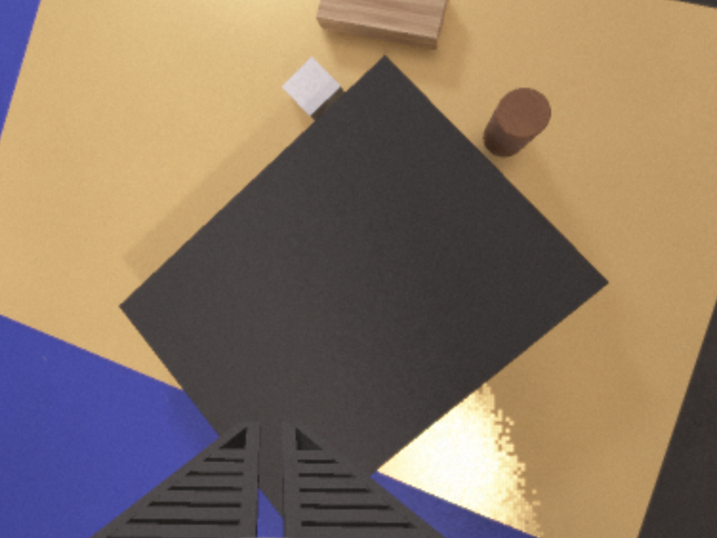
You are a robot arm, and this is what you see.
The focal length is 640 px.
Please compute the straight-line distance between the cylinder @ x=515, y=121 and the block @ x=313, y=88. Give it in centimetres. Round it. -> 14 centimetres
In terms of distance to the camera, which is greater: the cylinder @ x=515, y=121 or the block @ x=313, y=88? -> The block
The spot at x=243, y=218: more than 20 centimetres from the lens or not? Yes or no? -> Yes
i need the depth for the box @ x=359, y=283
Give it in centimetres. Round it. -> 38 centimetres
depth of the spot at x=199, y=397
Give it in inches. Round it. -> 16 inches
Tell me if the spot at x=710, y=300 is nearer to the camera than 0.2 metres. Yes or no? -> No
